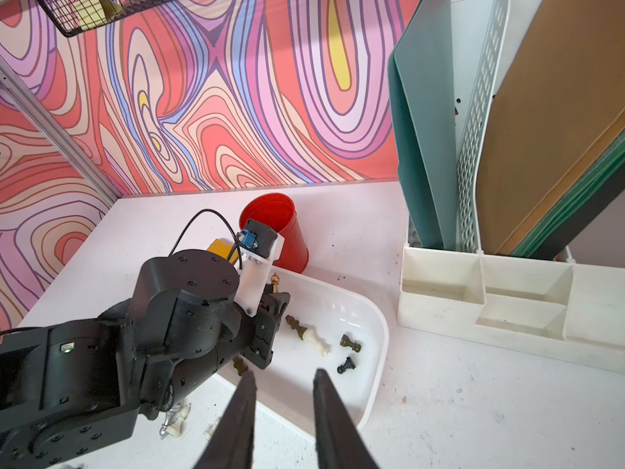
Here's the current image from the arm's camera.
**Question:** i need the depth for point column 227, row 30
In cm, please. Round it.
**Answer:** 45 centimeters.

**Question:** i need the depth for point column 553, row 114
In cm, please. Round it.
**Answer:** 29 centimeters.

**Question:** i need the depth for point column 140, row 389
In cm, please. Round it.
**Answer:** 18 centimeters.

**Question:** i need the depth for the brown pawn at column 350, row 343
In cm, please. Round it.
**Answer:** 38 centimeters.

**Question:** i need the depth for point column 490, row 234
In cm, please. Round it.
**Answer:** 36 centimeters.

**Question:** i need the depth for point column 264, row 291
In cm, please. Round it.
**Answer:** 32 centimeters.

